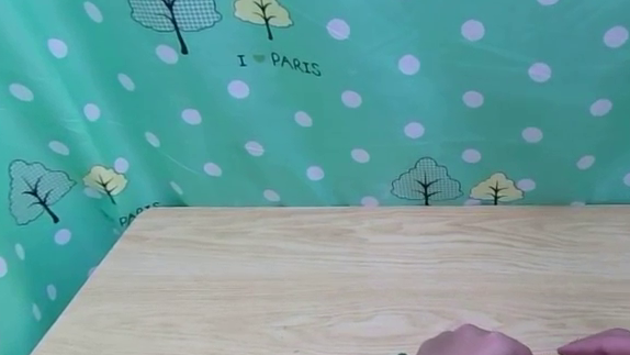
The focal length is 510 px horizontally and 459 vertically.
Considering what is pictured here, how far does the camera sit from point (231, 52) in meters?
0.669

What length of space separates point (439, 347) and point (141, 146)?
0.559 m

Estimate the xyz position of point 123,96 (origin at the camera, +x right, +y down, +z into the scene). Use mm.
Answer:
(-259, -124, 750)

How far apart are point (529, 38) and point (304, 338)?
461 mm

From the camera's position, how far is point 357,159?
2.391ft

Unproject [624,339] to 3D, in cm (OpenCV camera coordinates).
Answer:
(28.8, 16.8, 44.3)

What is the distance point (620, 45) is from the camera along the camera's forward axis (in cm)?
52.2

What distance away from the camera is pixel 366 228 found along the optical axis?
28.98 inches

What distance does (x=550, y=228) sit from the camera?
688 mm

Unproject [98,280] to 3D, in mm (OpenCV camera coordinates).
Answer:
(-286, 152, 742)

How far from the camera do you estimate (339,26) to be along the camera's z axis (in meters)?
0.600

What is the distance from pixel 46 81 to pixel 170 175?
212 millimetres

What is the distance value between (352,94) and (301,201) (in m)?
0.236

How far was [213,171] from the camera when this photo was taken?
808 mm

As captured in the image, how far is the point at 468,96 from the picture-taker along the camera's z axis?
627 millimetres

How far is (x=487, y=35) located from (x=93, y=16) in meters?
0.477

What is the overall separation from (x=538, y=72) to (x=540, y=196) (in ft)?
0.766

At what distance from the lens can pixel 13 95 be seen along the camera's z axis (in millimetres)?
701
